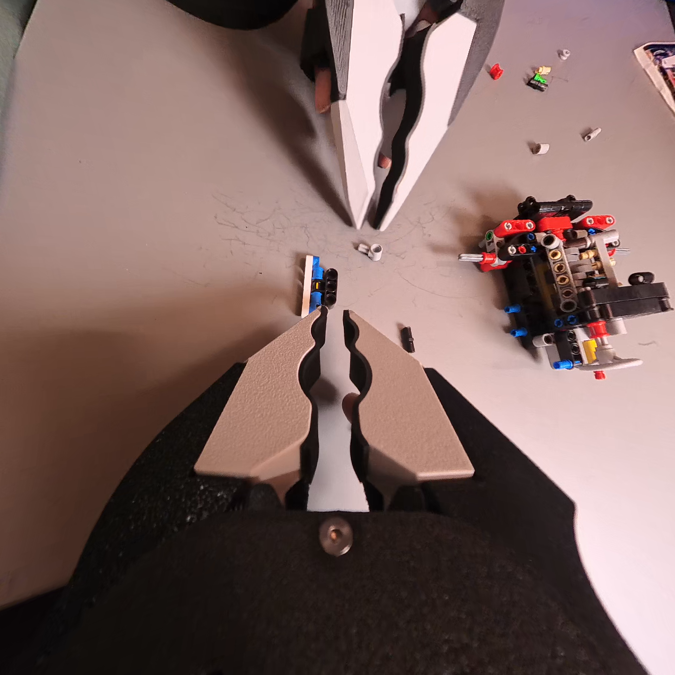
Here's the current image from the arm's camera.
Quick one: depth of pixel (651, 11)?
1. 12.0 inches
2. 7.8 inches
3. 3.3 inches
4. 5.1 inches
1
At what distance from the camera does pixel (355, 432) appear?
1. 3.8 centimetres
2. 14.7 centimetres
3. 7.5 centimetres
3
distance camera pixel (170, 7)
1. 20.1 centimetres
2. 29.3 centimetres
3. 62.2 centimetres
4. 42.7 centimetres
1
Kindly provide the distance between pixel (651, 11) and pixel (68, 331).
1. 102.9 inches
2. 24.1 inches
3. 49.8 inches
2
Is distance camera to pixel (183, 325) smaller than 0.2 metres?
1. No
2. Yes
2
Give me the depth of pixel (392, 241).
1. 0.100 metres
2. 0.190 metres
2
